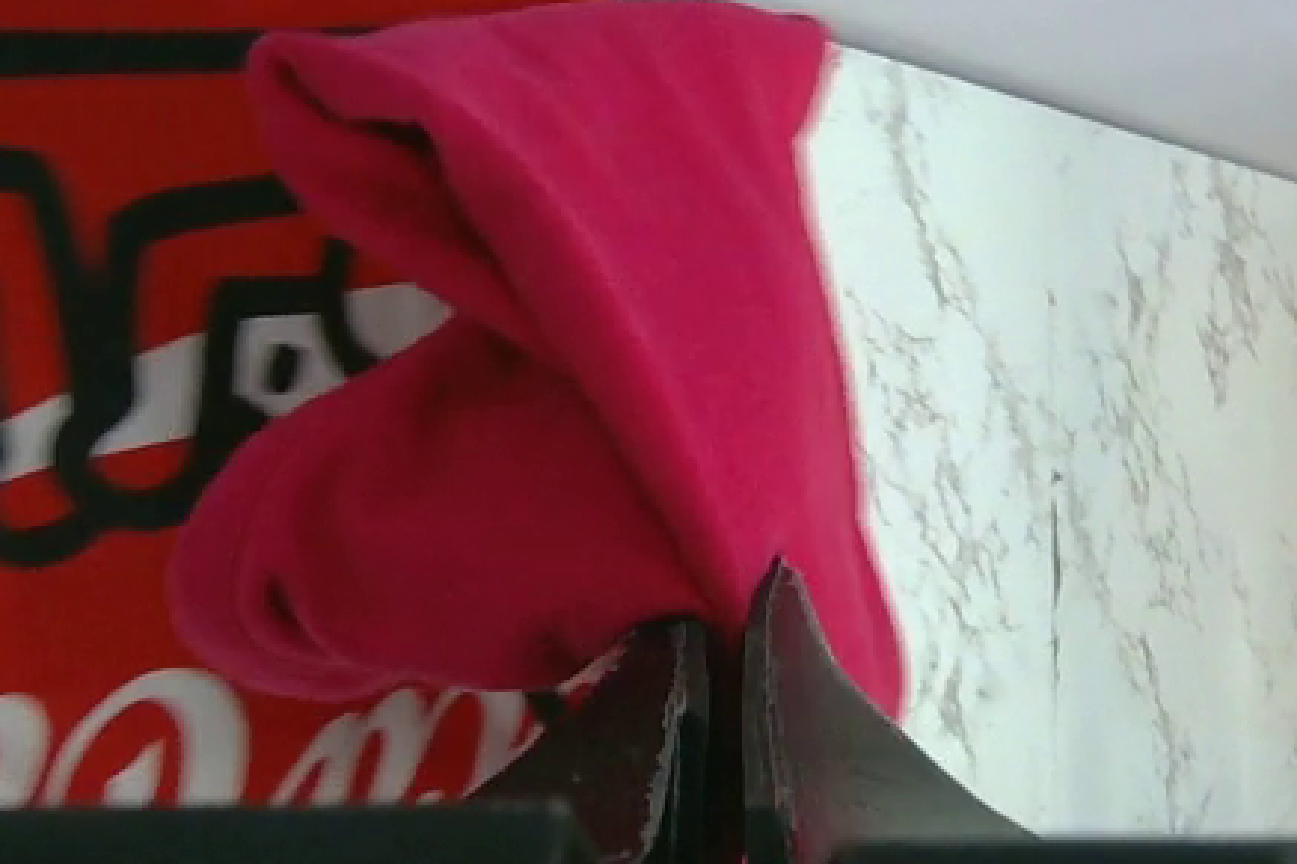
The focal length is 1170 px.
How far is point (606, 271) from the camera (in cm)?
13.4
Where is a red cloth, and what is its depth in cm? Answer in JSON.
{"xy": [601, 446], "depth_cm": 13.8}
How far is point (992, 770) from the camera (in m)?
0.515
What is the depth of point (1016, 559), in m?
0.526
